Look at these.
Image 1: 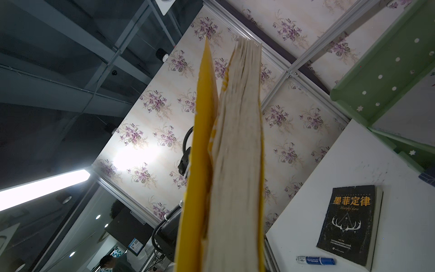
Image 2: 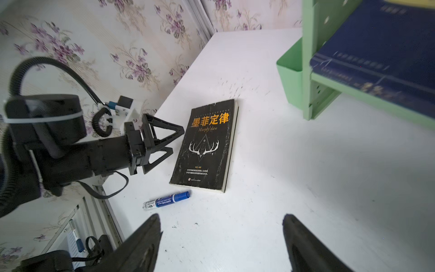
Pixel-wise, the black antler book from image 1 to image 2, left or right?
left

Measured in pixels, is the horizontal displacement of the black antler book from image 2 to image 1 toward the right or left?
right

